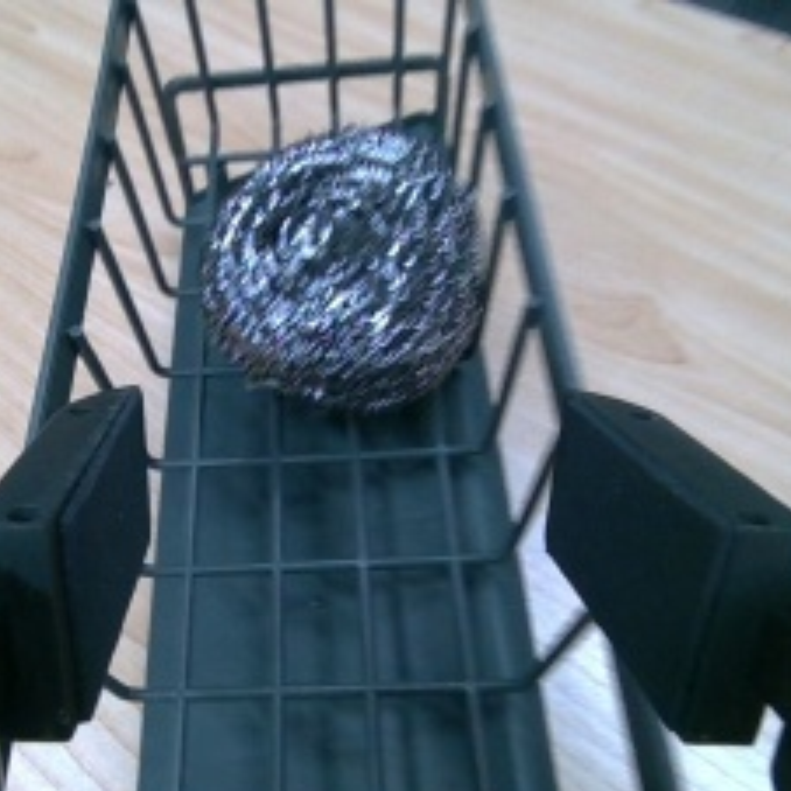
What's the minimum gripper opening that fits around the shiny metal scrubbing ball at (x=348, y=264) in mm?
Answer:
61
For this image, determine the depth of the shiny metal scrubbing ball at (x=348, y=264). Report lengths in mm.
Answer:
161
